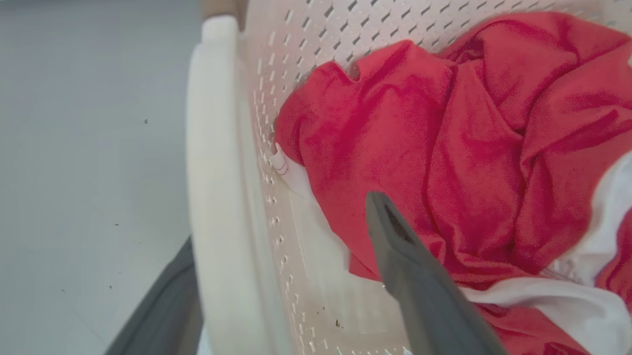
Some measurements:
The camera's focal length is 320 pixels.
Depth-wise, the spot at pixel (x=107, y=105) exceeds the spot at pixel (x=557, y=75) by 1.3 in.
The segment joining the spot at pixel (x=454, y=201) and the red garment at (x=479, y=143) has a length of 1.4 in.
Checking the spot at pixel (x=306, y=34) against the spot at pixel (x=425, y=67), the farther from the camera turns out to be the spot at pixel (x=425, y=67).
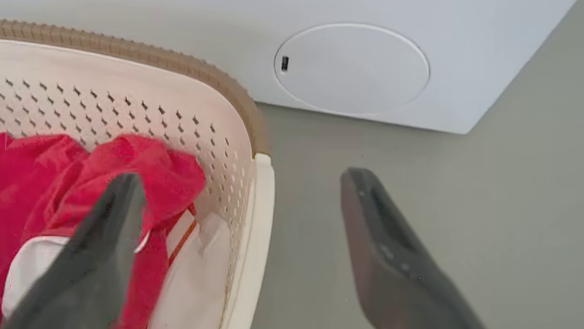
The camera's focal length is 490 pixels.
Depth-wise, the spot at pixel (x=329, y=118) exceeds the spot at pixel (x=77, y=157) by 4.4 in.
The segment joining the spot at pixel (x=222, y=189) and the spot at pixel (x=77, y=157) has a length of 4.5 in.
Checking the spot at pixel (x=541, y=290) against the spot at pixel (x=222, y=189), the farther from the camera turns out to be the spot at pixel (x=541, y=290).
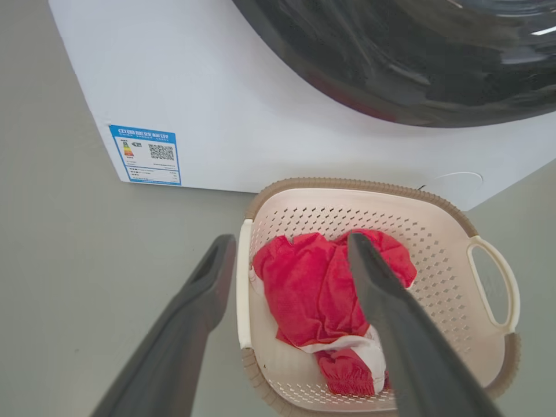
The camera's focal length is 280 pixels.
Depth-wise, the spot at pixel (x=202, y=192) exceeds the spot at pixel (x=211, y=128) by 4.6 in.
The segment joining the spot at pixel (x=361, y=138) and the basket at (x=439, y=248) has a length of 7.5 in.
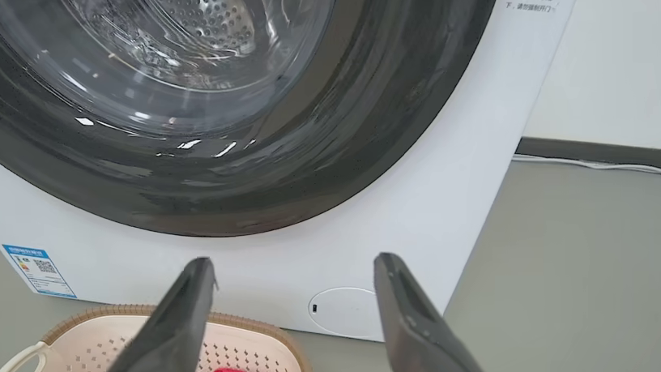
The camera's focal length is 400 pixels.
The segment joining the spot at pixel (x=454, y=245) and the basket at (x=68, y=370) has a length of 18.9 in.
